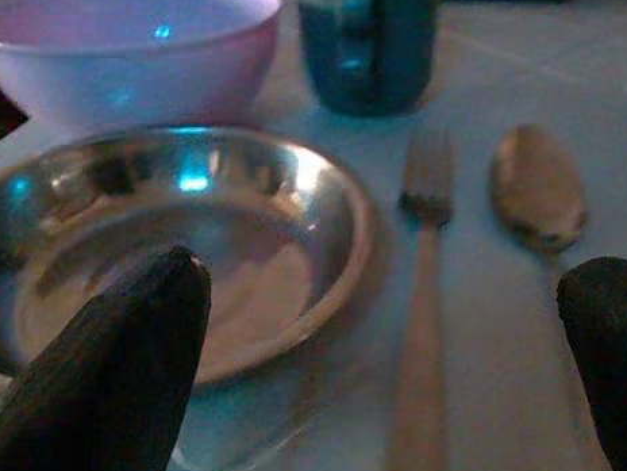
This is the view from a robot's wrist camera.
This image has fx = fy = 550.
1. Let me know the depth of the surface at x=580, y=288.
8.8 cm
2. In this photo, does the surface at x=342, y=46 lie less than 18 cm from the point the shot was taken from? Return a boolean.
False
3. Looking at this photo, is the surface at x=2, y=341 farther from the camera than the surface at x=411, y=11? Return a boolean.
False
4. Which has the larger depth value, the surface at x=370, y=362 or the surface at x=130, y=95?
The surface at x=130, y=95
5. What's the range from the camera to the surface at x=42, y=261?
19.8 cm
